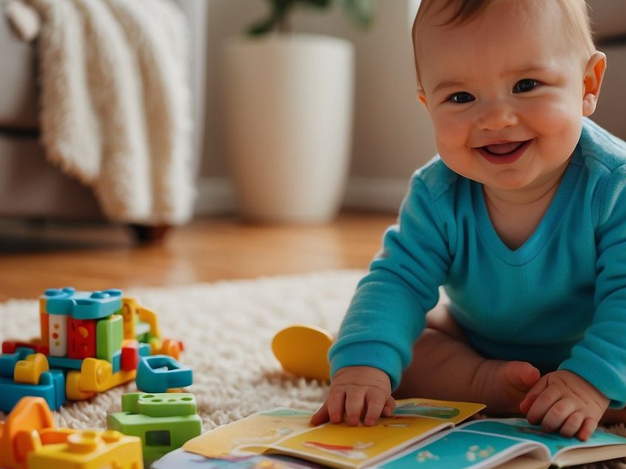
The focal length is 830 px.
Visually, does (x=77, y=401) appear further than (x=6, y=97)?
No

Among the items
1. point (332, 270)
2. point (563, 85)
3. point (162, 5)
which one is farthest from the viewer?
point (162, 5)

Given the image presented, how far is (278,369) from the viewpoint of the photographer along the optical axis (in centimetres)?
93

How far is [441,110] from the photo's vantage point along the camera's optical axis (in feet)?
2.32

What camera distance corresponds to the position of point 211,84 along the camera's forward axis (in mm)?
3143

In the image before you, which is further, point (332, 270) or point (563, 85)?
point (332, 270)

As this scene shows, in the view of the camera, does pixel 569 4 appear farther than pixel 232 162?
No

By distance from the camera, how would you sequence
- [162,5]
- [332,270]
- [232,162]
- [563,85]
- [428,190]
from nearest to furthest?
[563,85]
[428,190]
[332,270]
[162,5]
[232,162]

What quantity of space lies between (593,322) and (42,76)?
4.58 ft

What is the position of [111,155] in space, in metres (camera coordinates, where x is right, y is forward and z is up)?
(-0.44, 1.85, 0.17)

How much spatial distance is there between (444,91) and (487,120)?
0.17ft

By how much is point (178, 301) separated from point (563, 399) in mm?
762

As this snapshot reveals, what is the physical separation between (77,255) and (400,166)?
58.8 inches

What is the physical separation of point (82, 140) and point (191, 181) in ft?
1.12

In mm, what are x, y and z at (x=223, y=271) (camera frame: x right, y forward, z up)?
(-177, 1672, -73)

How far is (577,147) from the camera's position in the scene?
760 millimetres

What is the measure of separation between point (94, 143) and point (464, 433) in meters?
1.40

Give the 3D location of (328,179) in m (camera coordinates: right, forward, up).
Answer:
(0.05, 2.79, 0.18)

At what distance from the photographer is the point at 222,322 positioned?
1.15 metres

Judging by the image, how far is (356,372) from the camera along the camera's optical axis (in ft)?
2.27

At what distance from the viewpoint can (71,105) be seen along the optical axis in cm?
177

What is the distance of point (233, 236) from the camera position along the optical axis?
237 cm

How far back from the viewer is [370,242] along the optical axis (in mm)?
2169
